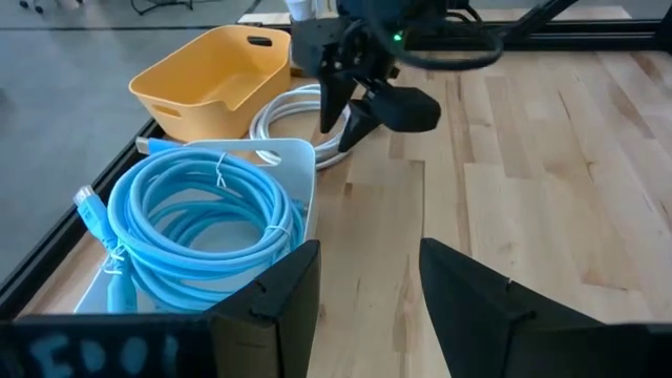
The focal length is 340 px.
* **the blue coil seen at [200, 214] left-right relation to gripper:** left
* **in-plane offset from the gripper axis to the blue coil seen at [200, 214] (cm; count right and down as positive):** -13.7, 6.8
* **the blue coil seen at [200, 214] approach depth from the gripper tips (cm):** 18.5
